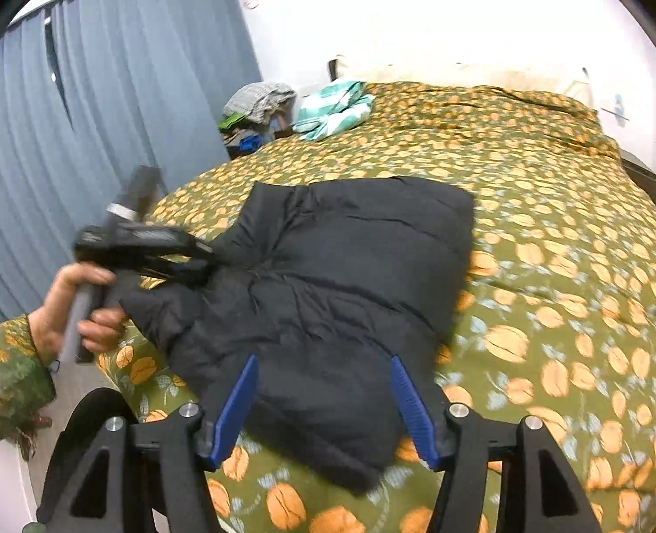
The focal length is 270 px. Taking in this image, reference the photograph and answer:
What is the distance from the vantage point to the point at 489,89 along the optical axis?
0.978 meters

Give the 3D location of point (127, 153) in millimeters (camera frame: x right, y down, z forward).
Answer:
(-1307, -775, 1312)

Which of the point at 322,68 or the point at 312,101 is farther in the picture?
the point at 322,68

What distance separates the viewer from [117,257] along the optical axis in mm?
211

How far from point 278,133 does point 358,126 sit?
93.1 centimetres

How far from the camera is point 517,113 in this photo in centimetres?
83.2

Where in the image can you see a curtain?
(86, 134)

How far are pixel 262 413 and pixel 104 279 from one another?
0.653ft

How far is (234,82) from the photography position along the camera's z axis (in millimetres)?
1806

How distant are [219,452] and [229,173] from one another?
1152 mm

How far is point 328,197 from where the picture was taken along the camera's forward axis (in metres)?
0.339

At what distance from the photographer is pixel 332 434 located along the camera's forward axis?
156 millimetres

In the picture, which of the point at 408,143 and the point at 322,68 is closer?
the point at 408,143

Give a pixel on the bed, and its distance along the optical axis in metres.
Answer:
(549, 253), 0.311 metres

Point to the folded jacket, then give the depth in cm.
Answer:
(346,288), 24.0 cm

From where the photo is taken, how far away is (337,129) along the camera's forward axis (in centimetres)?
123.6

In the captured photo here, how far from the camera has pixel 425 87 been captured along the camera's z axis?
1.185 metres

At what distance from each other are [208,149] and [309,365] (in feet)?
6.587

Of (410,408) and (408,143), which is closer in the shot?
(410,408)

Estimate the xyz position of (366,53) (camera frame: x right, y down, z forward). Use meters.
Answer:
(0.254, -1.367, 1.323)
